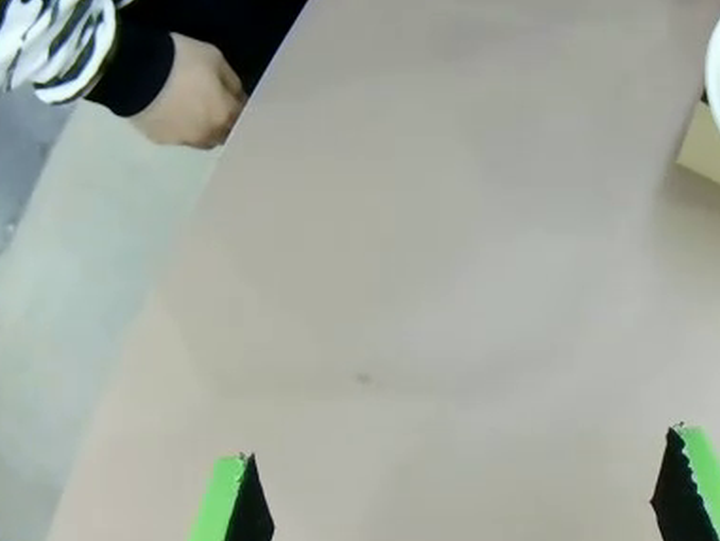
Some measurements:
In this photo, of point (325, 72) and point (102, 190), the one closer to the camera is point (325, 72).
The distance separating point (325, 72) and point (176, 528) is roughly 0.338m.
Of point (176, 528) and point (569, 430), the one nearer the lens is point (569, 430).
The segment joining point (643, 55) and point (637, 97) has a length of 0.032m.
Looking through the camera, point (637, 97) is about 0.411m away.
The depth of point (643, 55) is 0.415m.
